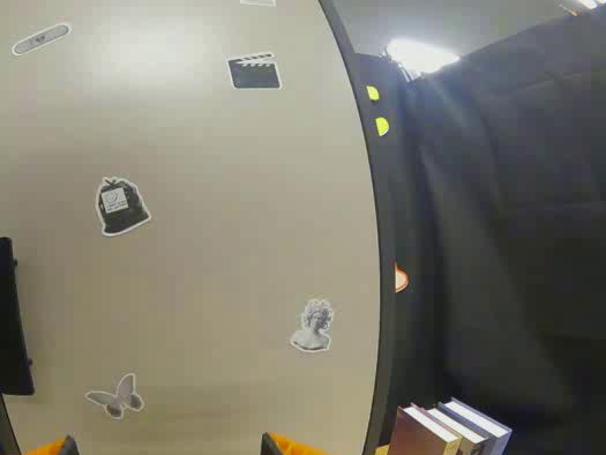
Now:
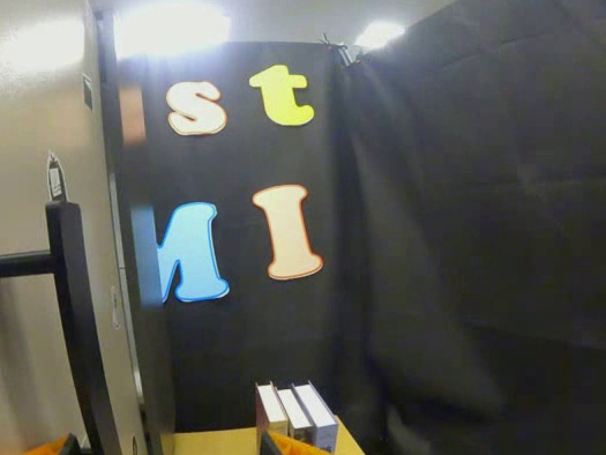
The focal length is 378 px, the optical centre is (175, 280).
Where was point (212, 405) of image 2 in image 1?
hidden
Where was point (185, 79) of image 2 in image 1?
hidden
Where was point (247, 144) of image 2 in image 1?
hidden
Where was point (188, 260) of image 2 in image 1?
hidden
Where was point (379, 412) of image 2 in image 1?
hidden
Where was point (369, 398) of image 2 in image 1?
hidden
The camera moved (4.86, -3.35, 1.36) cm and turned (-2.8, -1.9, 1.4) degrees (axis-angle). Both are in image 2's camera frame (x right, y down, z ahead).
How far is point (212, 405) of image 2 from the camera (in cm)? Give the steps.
In image 1: hidden, so can't triangulate
Depth ~ 113.4 cm
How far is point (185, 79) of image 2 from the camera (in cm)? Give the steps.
In image 1: hidden, so can't triangulate
Depth ~ 113.3 cm
